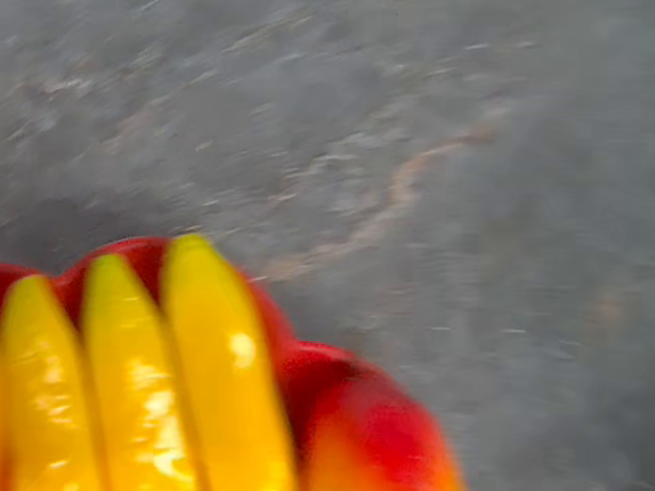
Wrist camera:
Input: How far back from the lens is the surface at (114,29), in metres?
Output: approx. 0.321m
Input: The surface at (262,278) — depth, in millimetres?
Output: approx. 313mm
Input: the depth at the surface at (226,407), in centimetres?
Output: approx. 22.7cm
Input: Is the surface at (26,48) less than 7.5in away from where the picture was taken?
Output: no
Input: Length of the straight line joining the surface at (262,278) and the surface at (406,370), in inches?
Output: approx. 2.9in
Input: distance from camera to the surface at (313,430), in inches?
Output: approx. 9.6in
